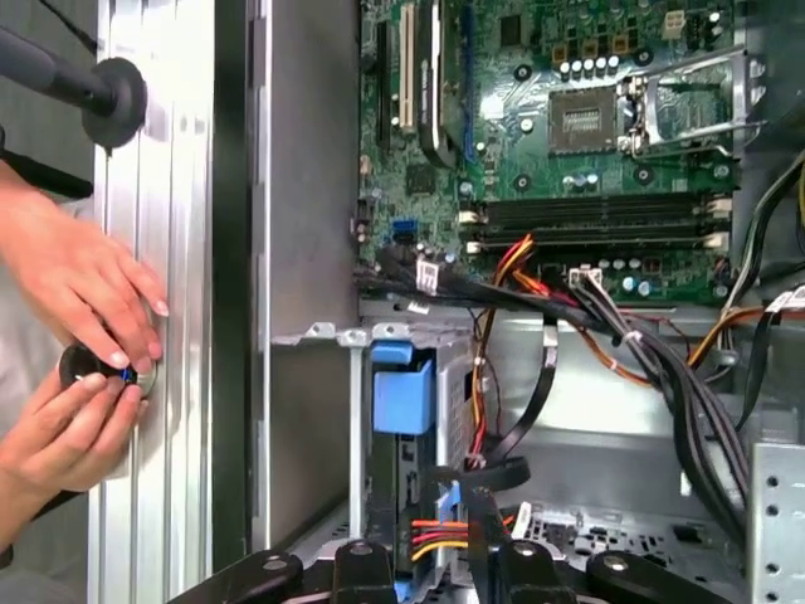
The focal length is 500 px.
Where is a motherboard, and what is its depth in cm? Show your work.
Location: (501, 113)
Opposite edges: (361, 152), (730, 152)
Apparent size = 730 - 361 = 369 px
True size ≈ 23.8 cm
Depth = focal length · true size / apparent size = 500 · 23.8 / 369 = 32.2 cm
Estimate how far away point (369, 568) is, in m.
0.102
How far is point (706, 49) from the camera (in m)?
0.298
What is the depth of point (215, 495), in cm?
22.7
